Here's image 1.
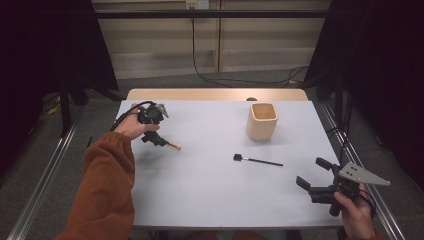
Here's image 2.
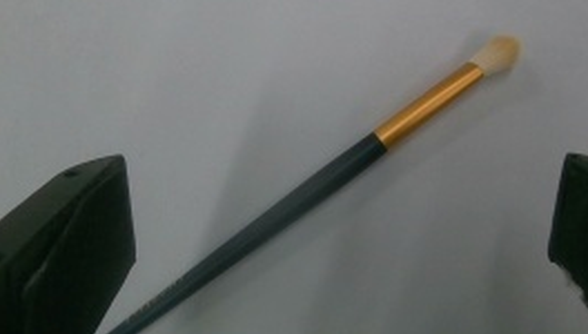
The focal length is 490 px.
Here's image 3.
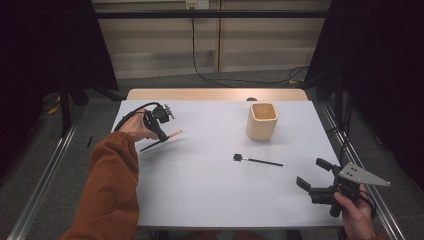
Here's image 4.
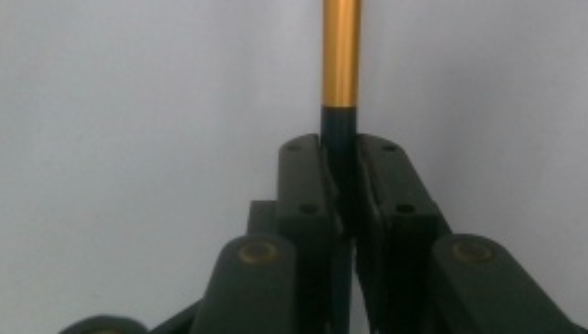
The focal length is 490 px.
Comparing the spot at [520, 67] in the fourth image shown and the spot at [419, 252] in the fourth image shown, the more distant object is the spot at [520, 67] in the fourth image shown.
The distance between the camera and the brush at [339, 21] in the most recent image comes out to 9.1 centimetres.
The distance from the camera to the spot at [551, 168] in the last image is 13.1 centimetres.
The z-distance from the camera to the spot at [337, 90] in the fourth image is 9.5 centimetres.
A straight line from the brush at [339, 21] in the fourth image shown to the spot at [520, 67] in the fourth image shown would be 6.4 centimetres long.
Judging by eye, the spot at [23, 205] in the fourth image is 13.2 centimetres from the camera.
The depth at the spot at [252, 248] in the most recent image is 7.0 centimetres.
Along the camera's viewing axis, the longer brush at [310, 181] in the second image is 14.7 centimetres out.
